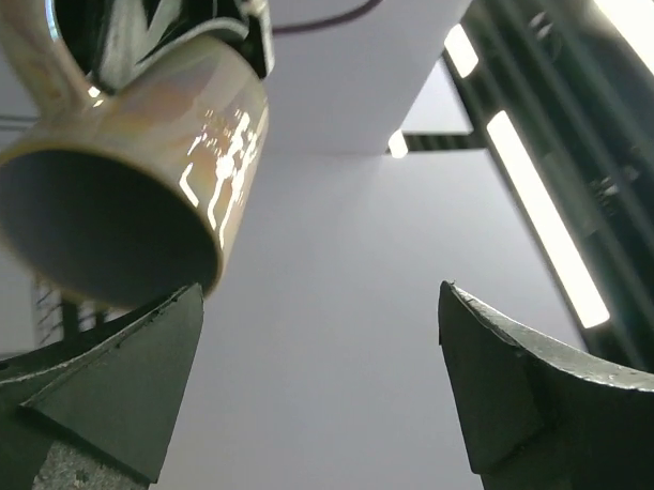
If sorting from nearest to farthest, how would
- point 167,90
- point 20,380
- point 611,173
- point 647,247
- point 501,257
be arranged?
1. point 20,380
2. point 167,90
3. point 501,257
4. point 647,247
5. point 611,173

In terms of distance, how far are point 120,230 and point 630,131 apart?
3.034 metres

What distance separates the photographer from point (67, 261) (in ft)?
0.613

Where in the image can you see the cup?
(132,168)

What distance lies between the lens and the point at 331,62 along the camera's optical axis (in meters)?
0.834

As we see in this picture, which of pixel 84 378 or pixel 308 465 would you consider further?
pixel 308 465

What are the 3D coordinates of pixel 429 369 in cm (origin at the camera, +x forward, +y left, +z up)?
(83.2, -20.4, -24.7)

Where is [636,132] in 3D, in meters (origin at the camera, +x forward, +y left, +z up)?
(2.431, -1.832, 0.669)

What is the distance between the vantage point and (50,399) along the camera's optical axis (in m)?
0.072

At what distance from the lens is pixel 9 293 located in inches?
26.92

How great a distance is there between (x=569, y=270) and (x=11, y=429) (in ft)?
10.275

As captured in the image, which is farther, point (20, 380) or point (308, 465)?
point (308, 465)

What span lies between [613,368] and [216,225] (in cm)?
12.6

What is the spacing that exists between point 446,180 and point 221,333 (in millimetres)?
702

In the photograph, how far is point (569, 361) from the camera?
0.079 metres

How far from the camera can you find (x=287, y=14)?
2.290ft

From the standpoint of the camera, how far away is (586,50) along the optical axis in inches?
105.58

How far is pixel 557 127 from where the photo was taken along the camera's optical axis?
2874mm
